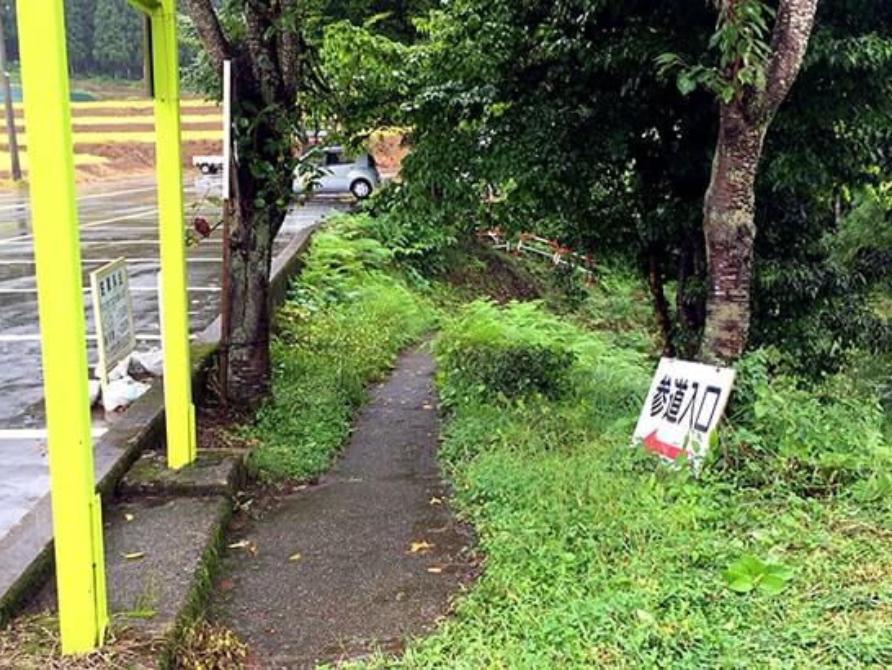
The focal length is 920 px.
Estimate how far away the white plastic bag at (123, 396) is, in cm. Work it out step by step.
Endpoints: (101, 402), (151, 385)
Real size: about 36.0 cm
Size in pixels = sqrt((151 - 101)^2 + (402 - 385)^2) = 53 px
Depth = focal length * real size / size in pixels = 920 * 36.0 / 53 = 624.9 cm
